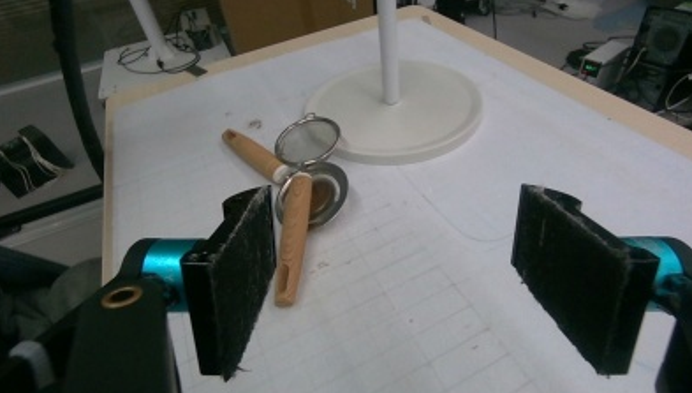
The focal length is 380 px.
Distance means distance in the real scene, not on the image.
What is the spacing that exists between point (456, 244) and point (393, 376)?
0.12 meters

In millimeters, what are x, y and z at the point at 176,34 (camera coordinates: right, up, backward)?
(-1002, 962, -2283)

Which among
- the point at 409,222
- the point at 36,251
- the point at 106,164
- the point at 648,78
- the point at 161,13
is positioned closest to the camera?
the point at 409,222

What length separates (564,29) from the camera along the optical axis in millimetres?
2091

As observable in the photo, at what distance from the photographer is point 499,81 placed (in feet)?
1.55

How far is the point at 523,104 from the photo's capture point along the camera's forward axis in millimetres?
431

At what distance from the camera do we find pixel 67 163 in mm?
1631

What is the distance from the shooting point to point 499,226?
1.012 feet

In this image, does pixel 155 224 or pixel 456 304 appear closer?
pixel 456 304

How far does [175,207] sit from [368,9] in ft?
6.41

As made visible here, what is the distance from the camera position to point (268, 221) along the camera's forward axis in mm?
98

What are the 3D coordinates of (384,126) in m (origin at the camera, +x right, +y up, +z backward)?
(0.042, 0.077, -0.415)

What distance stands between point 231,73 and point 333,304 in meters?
0.44

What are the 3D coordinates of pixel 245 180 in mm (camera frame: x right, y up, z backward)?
(-102, 16, -394)

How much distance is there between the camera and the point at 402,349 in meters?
0.25

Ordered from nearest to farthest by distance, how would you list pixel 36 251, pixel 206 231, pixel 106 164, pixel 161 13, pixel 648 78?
1. pixel 206 231
2. pixel 106 164
3. pixel 36 251
4. pixel 648 78
5. pixel 161 13

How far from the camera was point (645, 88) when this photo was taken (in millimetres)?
1406

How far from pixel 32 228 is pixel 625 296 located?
1.75 meters

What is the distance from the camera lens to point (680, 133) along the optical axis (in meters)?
0.37

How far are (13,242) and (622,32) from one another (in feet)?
9.44

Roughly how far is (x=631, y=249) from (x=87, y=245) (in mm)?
1526

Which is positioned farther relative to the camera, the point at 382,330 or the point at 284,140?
the point at 284,140

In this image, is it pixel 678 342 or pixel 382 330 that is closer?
pixel 678 342
